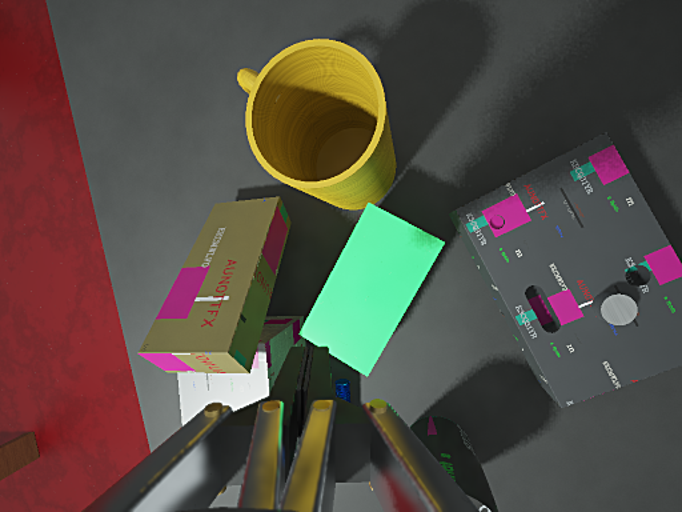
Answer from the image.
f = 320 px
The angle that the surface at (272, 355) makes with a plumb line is 1 deg.
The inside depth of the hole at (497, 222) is 3 mm.
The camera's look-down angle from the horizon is 78 deg.
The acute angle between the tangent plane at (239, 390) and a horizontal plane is 0 deg.
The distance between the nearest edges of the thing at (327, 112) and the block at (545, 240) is 49 mm.
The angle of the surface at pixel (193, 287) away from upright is 47 deg.
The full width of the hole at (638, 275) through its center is 13 mm.
